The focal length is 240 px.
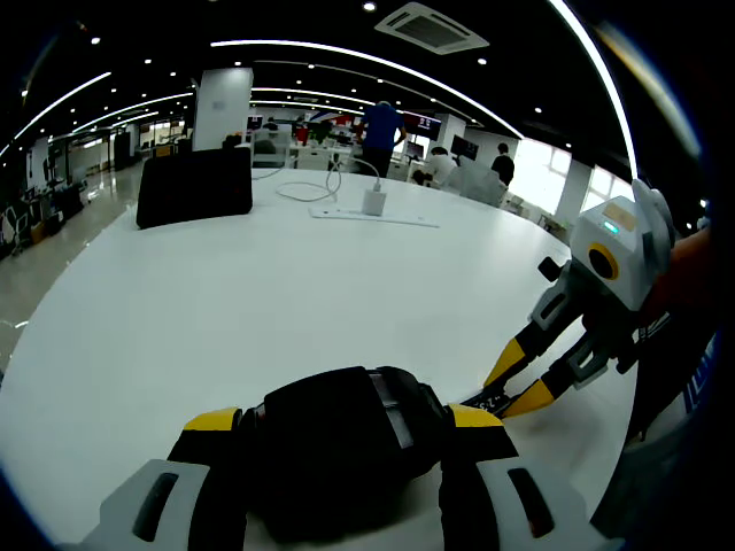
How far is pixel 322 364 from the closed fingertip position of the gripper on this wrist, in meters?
0.07

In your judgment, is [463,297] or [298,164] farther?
[298,164]

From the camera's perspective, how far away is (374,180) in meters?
0.91

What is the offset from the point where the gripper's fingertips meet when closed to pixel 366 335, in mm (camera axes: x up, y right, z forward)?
(19, 7, 93)

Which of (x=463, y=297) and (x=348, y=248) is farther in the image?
(x=348, y=248)

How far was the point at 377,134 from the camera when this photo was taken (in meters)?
2.55

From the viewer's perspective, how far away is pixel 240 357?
0.16m

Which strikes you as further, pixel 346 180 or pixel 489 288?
pixel 346 180

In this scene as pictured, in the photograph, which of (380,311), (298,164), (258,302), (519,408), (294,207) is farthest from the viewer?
(298,164)

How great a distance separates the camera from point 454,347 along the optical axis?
0.702 feet

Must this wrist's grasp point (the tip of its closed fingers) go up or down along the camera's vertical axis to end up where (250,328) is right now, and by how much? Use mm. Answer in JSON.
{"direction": "up", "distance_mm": 26}

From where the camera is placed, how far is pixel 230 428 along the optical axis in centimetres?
7.5

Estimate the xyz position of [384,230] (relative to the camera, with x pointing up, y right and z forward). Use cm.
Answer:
(11.0, 5.4, 43.6)

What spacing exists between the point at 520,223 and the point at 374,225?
3.402 ft

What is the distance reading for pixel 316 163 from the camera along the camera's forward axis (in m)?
2.98

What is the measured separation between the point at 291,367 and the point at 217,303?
100 mm

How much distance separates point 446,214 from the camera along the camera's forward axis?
66.6 cm

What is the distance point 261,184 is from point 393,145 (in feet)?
8.59

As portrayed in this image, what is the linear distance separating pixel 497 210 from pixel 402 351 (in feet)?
4.30

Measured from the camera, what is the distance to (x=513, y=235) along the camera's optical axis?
0.70 m

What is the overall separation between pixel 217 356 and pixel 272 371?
45mm

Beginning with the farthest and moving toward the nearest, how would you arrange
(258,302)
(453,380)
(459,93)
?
1. (459,93)
2. (258,302)
3. (453,380)

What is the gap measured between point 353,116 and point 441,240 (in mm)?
6476

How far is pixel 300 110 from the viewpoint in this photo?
4.97 m

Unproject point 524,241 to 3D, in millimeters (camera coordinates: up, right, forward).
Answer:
(166, 582, 680)

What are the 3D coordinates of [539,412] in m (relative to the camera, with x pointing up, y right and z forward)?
(-0.112, 0.169, 0.155)

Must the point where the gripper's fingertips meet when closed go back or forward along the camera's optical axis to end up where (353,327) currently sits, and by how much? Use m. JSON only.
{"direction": "forward", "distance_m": 0.098}
